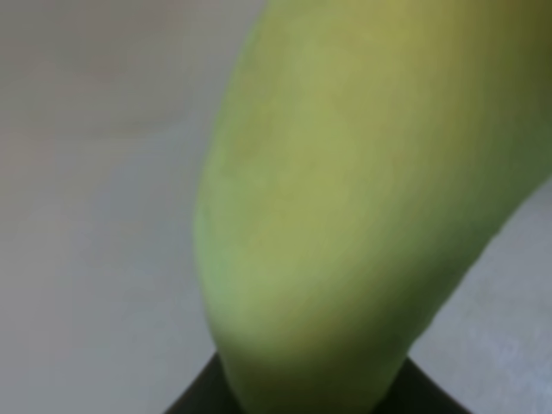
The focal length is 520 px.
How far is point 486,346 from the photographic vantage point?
285 millimetres

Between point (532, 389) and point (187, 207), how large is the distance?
0.699 ft

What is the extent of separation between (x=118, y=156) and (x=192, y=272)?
0.073 m

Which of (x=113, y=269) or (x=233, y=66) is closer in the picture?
(x=233, y=66)

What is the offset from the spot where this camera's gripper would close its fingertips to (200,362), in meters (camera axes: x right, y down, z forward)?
(-0.049, 0.057, 0.176)

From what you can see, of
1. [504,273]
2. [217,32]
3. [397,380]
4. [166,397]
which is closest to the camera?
[397,380]

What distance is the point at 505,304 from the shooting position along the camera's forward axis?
0.279 m

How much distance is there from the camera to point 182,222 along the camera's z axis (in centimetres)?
28.0

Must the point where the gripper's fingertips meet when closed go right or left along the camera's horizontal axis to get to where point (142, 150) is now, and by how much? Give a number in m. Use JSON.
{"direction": "left", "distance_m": 0.075}

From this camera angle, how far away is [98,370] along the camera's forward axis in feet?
1.000

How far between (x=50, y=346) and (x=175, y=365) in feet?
0.238

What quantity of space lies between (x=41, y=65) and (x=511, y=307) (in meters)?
0.271

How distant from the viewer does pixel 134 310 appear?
294 millimetres

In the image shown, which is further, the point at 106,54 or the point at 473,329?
the point at 473,329

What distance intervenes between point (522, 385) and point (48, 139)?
0.937 ft

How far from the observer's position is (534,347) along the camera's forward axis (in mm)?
284

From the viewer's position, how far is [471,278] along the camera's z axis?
0.908 ft

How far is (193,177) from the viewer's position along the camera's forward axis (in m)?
0.273

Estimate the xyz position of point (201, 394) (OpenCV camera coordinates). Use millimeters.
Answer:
(-13, 30, 85)

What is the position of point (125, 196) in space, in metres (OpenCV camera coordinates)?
(-0.083, -0.007, 0.278)

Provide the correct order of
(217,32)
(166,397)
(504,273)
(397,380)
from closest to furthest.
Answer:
1. (397,380)
2. (217,32)
3. (504,273)
4. (166,397)

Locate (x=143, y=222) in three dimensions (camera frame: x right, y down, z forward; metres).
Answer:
(-0.074, 0.007, 0.281)

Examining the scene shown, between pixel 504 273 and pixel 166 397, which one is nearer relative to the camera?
pixel 504 273

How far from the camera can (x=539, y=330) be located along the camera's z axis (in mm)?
281

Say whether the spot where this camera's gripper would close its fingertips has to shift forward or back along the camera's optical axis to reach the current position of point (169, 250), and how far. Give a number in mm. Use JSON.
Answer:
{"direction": "forward", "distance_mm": 161}

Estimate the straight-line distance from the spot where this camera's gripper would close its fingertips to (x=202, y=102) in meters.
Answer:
0.169
